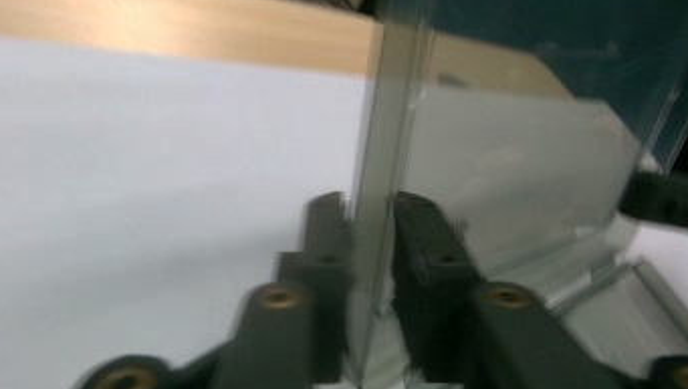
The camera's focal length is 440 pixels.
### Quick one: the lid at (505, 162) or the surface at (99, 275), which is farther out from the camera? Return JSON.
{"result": "lid at (505, 162)"}

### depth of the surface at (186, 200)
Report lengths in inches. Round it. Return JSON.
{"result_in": 6}

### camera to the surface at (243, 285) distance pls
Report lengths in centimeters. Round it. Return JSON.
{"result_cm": 15}

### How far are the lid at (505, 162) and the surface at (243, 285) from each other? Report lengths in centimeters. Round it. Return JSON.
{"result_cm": 11}

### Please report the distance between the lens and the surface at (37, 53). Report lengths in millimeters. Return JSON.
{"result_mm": 160}

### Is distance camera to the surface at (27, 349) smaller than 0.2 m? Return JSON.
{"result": true}

